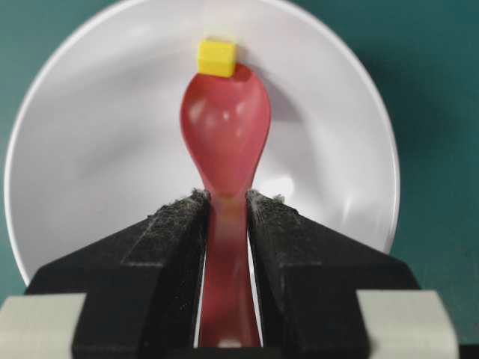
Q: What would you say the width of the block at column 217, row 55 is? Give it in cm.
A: It's about 1.5 cm across.
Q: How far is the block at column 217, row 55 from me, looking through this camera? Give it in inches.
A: Looks like 7.6 in.
